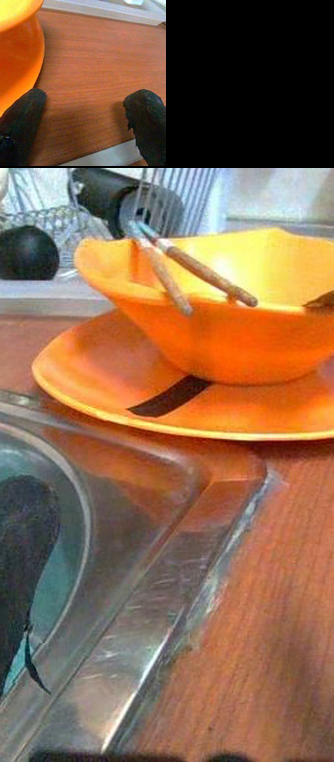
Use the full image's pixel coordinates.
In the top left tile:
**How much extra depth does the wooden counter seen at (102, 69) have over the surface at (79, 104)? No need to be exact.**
about 4 centimeters

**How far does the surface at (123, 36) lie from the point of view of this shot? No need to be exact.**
about 24 centimeters

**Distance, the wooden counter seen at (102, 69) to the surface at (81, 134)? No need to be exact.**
about 8 centimeters

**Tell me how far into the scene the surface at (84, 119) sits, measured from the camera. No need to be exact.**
about 11 centimeters

